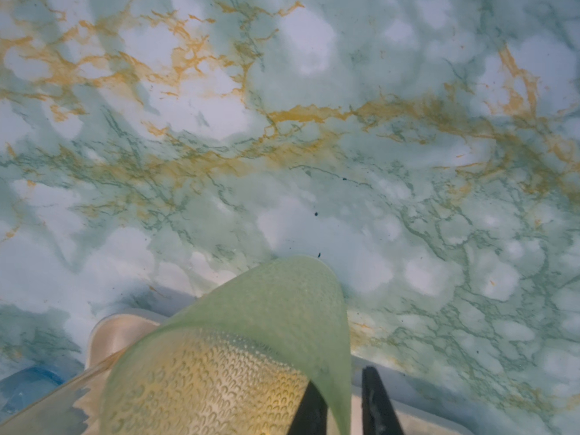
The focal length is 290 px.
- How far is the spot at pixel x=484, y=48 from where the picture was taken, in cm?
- 13.5 centimetres
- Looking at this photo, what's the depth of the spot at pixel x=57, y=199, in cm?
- 21.4 centimetres
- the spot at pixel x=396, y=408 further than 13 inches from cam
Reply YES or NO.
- NO
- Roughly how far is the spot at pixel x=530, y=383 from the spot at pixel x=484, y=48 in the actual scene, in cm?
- 18.2 centimetres
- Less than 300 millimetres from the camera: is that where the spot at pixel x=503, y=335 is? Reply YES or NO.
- YES
